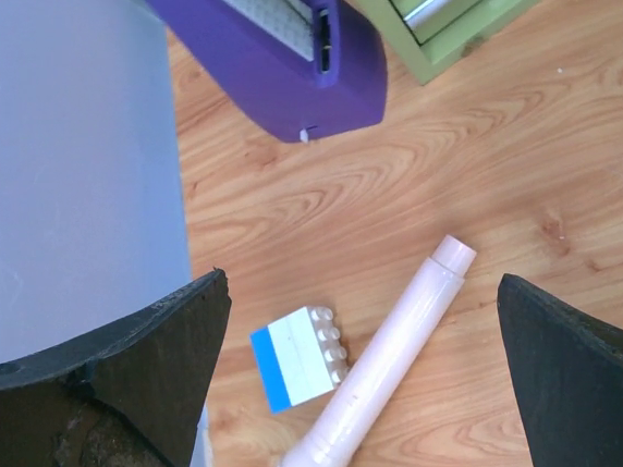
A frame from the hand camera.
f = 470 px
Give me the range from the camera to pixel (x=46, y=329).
About 386 mm.
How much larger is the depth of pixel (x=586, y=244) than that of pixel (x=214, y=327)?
About 147 mm.
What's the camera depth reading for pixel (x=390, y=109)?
About 380 mm.
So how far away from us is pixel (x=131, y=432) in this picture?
About 92 mm.
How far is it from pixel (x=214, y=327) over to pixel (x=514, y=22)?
About 323 mm.
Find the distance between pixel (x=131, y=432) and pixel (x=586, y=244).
About 288 mm.
